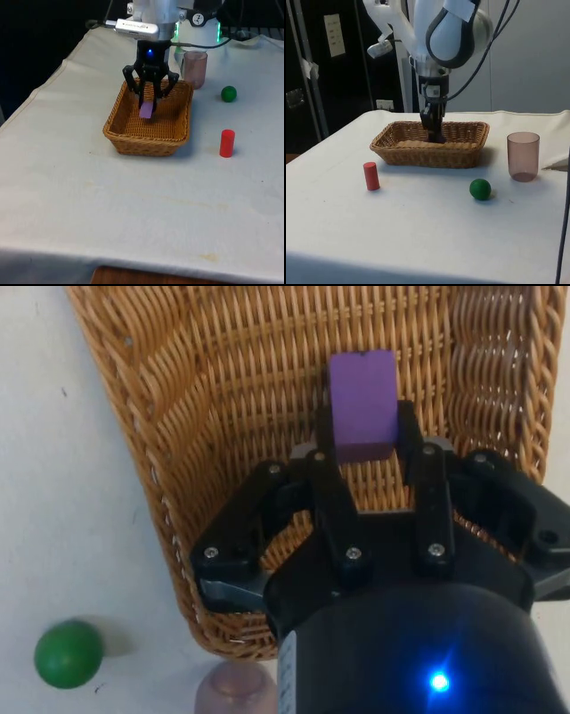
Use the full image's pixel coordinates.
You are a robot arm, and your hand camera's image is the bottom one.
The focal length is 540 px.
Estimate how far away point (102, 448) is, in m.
0.311
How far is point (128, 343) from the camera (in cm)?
22.3
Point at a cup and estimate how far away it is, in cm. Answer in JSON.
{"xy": [237, 689], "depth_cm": 41.9}
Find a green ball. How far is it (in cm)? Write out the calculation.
Pixel: (66, 653)
Edges: (38, 642), (99, 666)
Size in the image = sqrt((99 - 38)**2 + (666 - 642)**2) = 66 px
Real size ~ 4.3 cm
Depth = focal length * real size / size in the image = 540 * 4.3 / 66 = 35.2 cm
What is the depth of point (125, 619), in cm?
38.9
